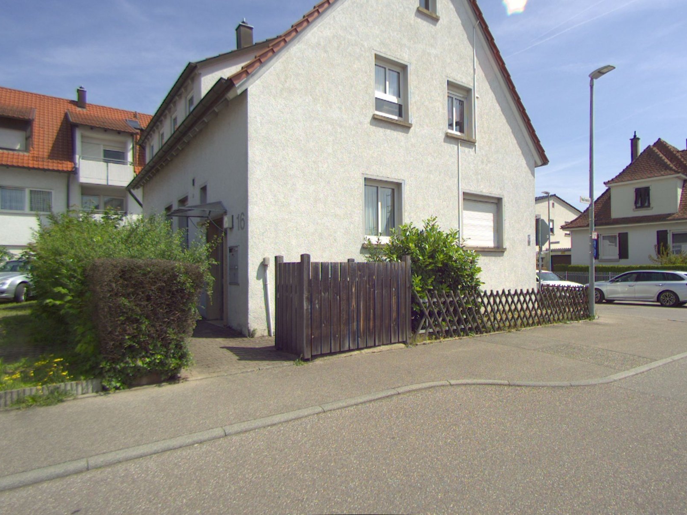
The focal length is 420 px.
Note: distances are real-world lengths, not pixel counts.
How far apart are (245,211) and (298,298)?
7.48 ft

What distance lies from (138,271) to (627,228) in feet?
99.9

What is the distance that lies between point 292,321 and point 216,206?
372 centimetres

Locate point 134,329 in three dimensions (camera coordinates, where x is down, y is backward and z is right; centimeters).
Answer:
(76, -475, -229)

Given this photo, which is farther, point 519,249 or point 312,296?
point 519,249

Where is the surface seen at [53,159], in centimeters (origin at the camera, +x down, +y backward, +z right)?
(-486, -2257, -1491)

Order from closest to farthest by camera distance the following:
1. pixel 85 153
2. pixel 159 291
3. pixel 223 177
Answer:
pixel 159 291, pixel 223 177, pixel 85 153

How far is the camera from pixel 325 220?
859 centimetres

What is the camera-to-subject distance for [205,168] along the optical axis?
31.6 feet

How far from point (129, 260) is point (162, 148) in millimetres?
7617

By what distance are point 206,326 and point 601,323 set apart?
8787 millimetres

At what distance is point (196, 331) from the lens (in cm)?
790

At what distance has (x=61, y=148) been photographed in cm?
2364

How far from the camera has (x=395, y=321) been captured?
714cm

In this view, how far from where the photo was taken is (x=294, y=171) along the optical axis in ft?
26.9

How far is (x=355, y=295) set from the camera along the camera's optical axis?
263 inches

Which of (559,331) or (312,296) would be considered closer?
(312,296)

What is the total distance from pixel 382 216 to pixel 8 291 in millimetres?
12460

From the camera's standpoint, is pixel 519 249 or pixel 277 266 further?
pixel 519 249

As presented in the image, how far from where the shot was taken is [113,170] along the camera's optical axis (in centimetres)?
2302

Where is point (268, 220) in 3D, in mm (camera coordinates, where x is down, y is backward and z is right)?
(-650, -7855, -1380)

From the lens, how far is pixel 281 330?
6.57 m

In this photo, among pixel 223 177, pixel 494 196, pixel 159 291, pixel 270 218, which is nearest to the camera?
pixel 159 291
